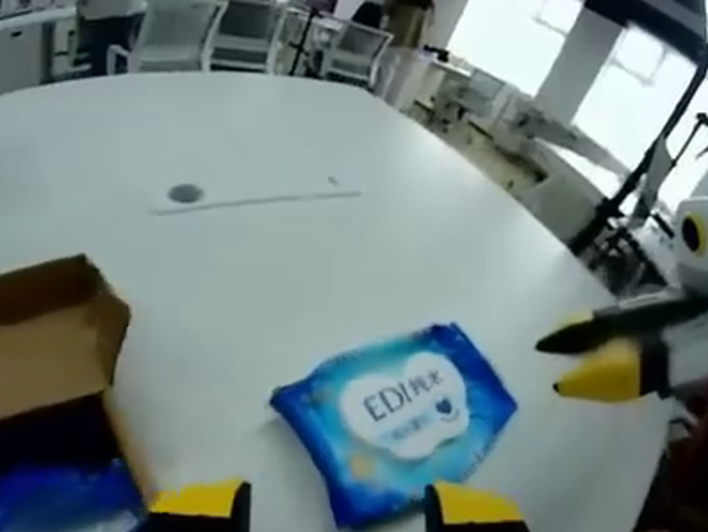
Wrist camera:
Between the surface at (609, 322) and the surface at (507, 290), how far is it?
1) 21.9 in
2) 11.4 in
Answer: 2) 11.4 in
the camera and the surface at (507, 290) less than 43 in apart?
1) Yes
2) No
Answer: 1) Yes
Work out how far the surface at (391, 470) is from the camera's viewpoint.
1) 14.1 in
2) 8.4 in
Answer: 2) 8.4 in
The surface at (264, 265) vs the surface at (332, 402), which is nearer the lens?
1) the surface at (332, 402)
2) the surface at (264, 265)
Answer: 1) the surface at (332, 402)
